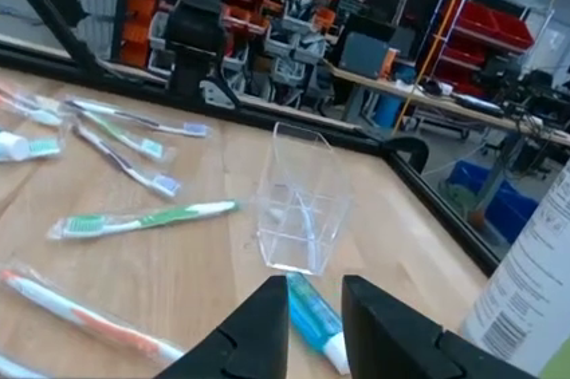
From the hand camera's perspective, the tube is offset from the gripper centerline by 12.4 cm down.
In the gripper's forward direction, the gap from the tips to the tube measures 17.3 cm.
